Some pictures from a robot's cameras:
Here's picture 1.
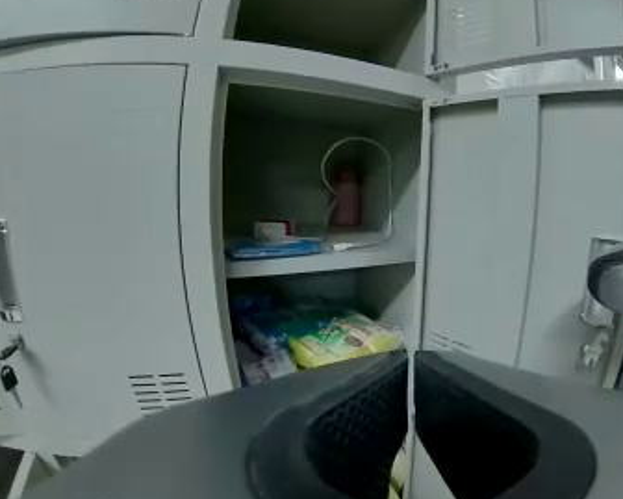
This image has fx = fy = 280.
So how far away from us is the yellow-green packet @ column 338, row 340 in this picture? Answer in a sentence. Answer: Along the camera's viewing axis, the yellow-green packet @ column 338, row 340 is 468 millimeters out.
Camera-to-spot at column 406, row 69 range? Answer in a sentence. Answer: Seen from the camera, the spot at column 406, row 69 lies at a depth of 424 millimeters.
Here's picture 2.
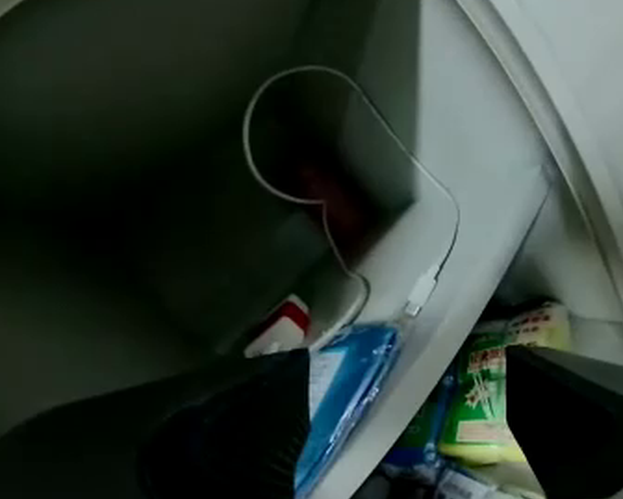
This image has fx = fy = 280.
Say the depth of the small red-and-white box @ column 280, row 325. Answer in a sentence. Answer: The z-distance from the camera to the small red-and-white box @ column 280, row 325 is 253 millimeters.
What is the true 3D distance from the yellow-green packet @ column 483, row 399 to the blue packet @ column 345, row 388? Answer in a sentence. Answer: In the real scene, the yellow-green packet @ column 483, row 399 and the blue packet @ column 345, row 388 are separated by 191 millimeters, point to point.
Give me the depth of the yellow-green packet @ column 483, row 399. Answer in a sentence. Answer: Measured from the camera, the yellow-green packet @ column 483, row 399 is 221 millimeters away.
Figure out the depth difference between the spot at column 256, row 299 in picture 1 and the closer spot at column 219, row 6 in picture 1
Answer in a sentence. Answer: Behind the spot at column 219, row 6 in picture 1, at a greater camera distance, sits the spot at column 256, row 299 in picture 1, by 377 millimeters.
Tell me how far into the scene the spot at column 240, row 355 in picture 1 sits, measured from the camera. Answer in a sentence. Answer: Looking through the camera, the spot at column 240, row 355 in picture 1 is about 490 millimeters away.
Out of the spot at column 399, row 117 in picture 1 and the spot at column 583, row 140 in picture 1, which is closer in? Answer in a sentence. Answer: Between the spot at column 399, row 117 in picture 1 and the spot at column 583, row 140 in picture 1, the one that comes first in depth is the spot at column 583, row 140 in picture 1.
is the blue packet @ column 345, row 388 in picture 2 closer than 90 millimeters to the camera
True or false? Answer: false
